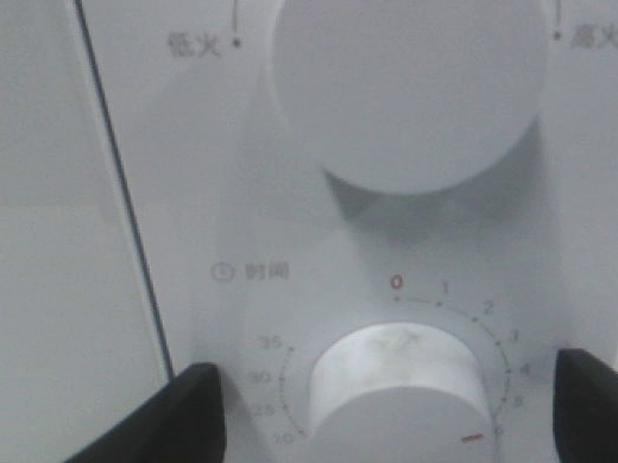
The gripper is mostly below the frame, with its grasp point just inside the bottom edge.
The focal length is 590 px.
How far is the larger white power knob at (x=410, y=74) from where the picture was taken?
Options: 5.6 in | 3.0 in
3.0 in
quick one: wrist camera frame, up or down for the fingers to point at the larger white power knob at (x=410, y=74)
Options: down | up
up
